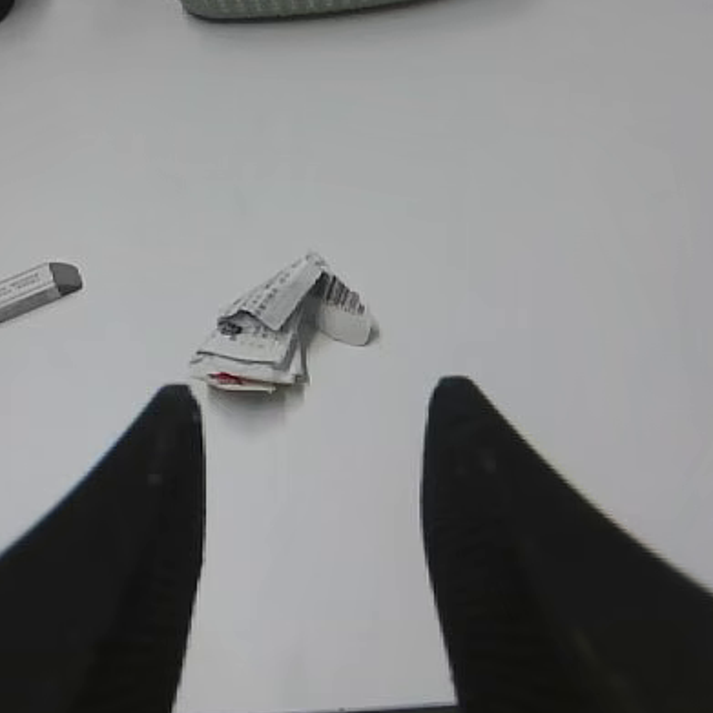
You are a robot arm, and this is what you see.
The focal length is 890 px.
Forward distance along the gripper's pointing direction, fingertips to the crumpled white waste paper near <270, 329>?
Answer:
~0.213 m.
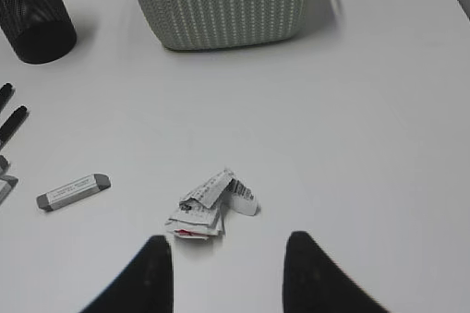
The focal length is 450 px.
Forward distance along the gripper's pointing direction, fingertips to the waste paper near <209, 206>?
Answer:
~0.213 m.
